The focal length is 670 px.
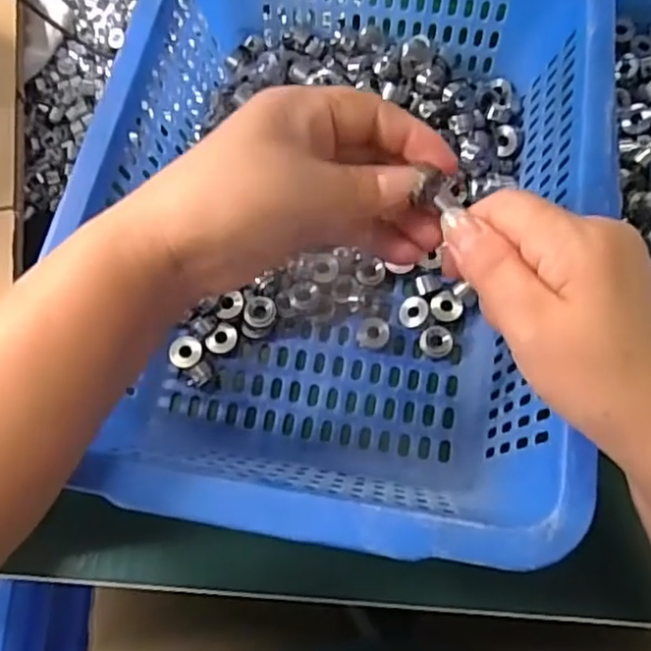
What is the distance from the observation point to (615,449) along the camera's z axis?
0.849 feet

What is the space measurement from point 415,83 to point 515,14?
0.267 ft

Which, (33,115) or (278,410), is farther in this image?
(33,115)

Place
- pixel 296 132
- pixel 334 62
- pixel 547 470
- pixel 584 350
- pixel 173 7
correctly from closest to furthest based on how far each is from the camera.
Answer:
pixel 584 350
pixel 296 132
pixel 547 470
pixel 173 7
pixel 334 62

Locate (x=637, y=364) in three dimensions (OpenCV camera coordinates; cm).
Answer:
(11.2, 1.4, 24.1)

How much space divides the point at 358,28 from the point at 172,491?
0.328m

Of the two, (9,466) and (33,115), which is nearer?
(9,466)

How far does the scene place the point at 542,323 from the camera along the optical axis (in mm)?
248

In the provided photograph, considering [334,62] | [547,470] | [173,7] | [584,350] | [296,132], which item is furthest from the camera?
[334,62]

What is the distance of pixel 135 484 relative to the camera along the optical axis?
0.991ft

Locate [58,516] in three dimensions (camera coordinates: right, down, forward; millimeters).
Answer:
(-152, 108, 389)

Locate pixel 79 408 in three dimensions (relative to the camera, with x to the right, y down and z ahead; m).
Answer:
(-0.097, 0.033, 0.268)

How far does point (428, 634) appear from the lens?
0.547 m

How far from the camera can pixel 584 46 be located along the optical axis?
0.364 metres

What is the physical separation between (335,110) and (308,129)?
1.4 cm

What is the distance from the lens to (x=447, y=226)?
280 millimetres

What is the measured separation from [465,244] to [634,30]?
1.051ft

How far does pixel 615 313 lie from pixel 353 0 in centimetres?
30.3

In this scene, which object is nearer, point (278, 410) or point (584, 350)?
point (584, 350)

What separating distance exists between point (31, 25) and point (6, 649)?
0.600 metres

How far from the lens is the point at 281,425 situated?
41.0 cm

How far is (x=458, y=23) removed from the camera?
433 mm

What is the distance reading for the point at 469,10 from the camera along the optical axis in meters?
0.424
